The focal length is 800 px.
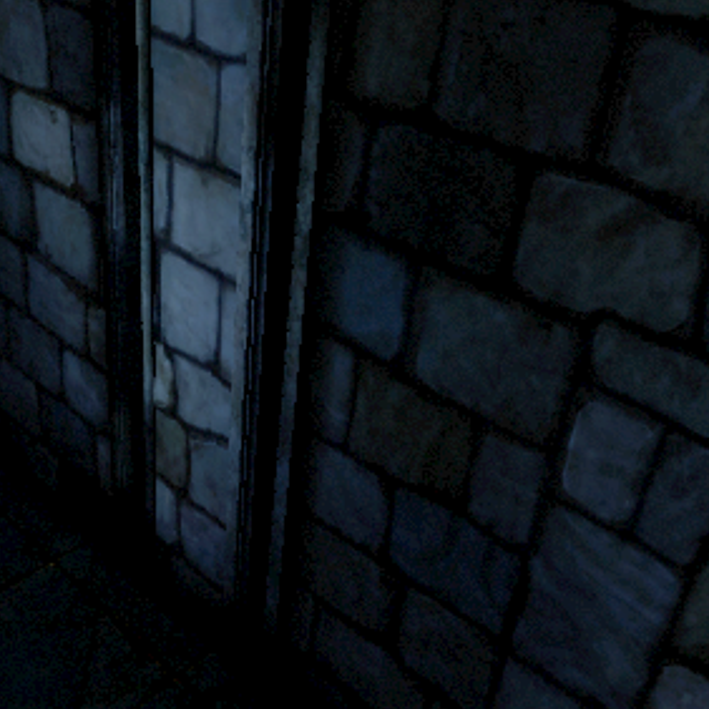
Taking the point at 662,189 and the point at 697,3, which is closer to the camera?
the point at 697,3

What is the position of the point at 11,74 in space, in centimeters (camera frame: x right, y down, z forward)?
(-171, -142, 408)

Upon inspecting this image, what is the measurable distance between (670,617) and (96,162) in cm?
310

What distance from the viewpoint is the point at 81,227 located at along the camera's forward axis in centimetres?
411

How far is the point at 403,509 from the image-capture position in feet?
10.5

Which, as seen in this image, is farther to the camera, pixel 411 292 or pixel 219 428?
pixel 219 428

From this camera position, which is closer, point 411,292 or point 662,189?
point 662,189

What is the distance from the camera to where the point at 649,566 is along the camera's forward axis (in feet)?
8.31

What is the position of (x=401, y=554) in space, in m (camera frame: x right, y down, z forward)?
(0.20, 0.81, 3.32)

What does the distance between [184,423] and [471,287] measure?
1979 millimetres

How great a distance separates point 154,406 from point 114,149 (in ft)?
4.26

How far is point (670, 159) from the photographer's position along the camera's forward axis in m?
2.06

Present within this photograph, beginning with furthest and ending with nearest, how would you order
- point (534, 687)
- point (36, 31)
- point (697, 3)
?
point (36, 31)
point (534, 687)
point (697, 3)

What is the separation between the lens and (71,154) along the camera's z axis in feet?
13.0

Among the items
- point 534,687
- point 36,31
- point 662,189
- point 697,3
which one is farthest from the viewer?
point 36,31

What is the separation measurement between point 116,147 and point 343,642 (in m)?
2.51

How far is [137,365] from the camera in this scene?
4.36 meters

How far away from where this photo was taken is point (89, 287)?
424 cm

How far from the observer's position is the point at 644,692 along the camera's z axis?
2.72m

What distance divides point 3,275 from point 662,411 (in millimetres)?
3960

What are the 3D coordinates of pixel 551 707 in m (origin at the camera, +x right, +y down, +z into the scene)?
(0.75, 1.31, 3.03)

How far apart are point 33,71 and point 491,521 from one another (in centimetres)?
302

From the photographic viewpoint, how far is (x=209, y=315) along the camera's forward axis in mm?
3643
